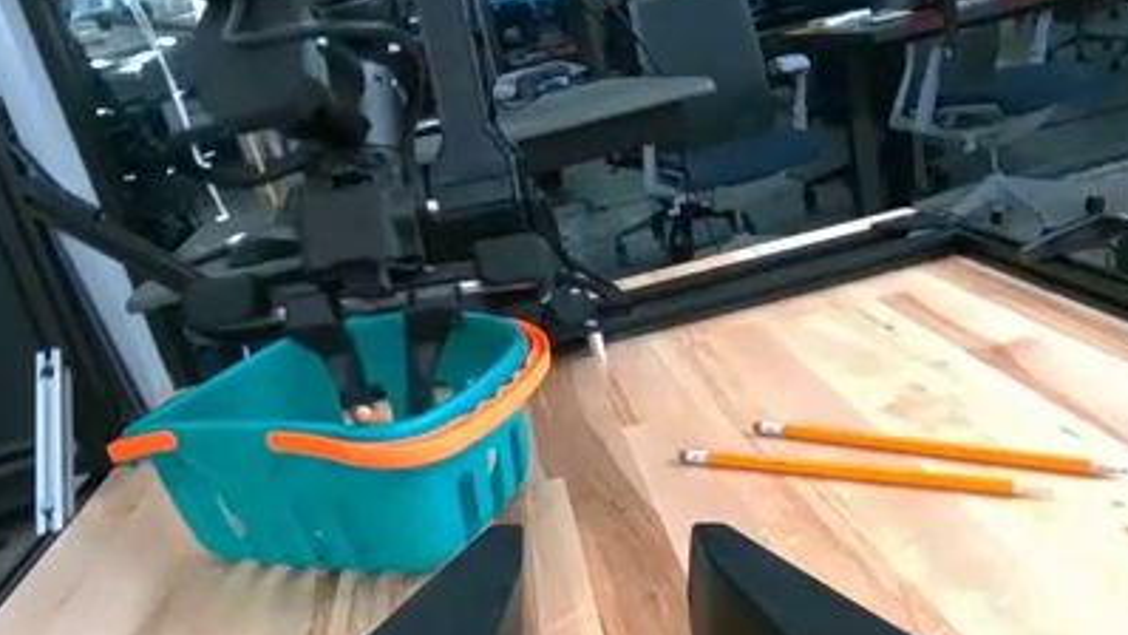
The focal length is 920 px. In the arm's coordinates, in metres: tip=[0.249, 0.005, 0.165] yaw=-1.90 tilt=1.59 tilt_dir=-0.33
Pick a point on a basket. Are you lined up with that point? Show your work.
Basket: at (350, 446)
Where the gripper would land if lowered vertically: below the image
Error right in the image ~ -0.115 m
Error up in the image ~ 0.306 m
Image right, in the arm's axes = (cos(yaw), sin(yaw)) = (cos(-1.90), sin(-1.90)) = (-0.323, -0.946)
Image up, in the arm's axes = (-sin(yaw), cos(yaw)) = (0.946, -0.323)
Move = error right * image right + error up * image up = -0.115 * (-0.323, -0.946) + 0.306 * (0.946, -0.323) = (0.327, 0.010) m
Target = tip + move = (0.249, 0.005) + (0.327, 0.010) = (0.576, 0.015) m
Distance to move = sqrt(0.327**2 + 0.010**2) = 0.327 m
Lined up (within 0.02 m)? 0.327 >= 0.02, so no
